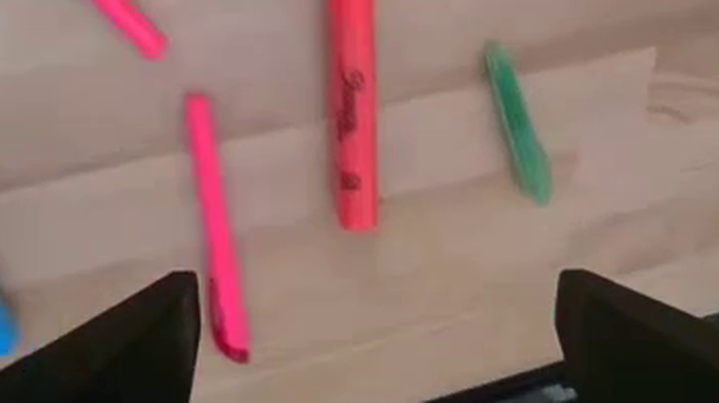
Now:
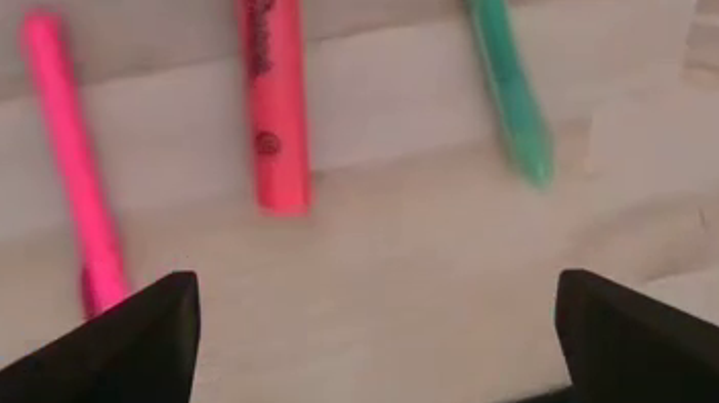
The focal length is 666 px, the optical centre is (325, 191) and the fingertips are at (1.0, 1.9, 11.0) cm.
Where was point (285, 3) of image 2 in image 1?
[368, 85]
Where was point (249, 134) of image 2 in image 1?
[335, 174]
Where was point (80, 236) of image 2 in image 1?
[212, 251]
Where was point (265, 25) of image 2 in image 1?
[353, 100]
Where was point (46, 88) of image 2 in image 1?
[199, 147]
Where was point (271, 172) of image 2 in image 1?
[351, 201]
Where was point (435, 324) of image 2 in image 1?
[461, 312]
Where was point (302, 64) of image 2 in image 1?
[376, 124]
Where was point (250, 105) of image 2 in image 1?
[337, 153]
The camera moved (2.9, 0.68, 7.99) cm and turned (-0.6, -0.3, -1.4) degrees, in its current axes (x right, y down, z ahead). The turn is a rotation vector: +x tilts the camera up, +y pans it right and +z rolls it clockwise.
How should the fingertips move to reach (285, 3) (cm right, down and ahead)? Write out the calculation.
Match in image 1: (368, 85)
Lens distortion: small
Without the rotation = (368, 85) rotated by (0.6, 0.3, 1.4) degrees = (374, 79)
Parallax in x = 374 - 285 = 89 px
Pixels from centre = 374 - 325 = 49 px
Depth = (focal length × move right - pixels from centre × move ahead) / parallax = (666 × 2.9 - 49 × 7.99) / 89 = (1931.4 - 391.51) / 89 = 1539.89 / 89 = 17.3 cm
Right of the camera = (x - centre x) × depth / focal length = (285 - 325) × 17.3 / 666 = -1.0 cm
Down from the camera = (y - centre y) × depth / focal length = (3 - 191) × 17.3 / 666 = -4.9 cm
Offset = (right, down, depth) - fingertips = (-1.0, -4.9, 17.3) - (1.0, 1.9, 11.0) = (-2.0, -6.8, 6.3) cm
Between the fingers? no
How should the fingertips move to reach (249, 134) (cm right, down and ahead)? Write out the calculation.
Match in image 1: (335, 174)
Lens distortion: small
Without the rotation = (335, 174) rotated by (0.6, 0.3, 1.4) degrees = (339, 167)
Parallax in x = 339 - 249 = 90 px
Pixels from centre = 339 - 325 = 14 px
Depth = (focal length × move right - pixels from centre × move ahead) / parallax = (666 × 2.9 - 14 × 7.99) / 90 = (1931.4 - 111.86) / 90 = 1819.54 / 90 = 20.2 cm
Right of the camera = (x - centre x) × depth / focal length = (249 - 325) × 20.2 / 666 = -2.3 cm
Down from the camera = (y - centre y) × depth / focal length = (134 - 191) × 20.2 / 666 = -1.7 cm
Offset = (right, down, depth) - fingertips = (-2.3, -1.7, 20.2) - (1.0, 1.9, 11.0) = (-3.3, -3.6, 9.2) cm
Between the fingers? no
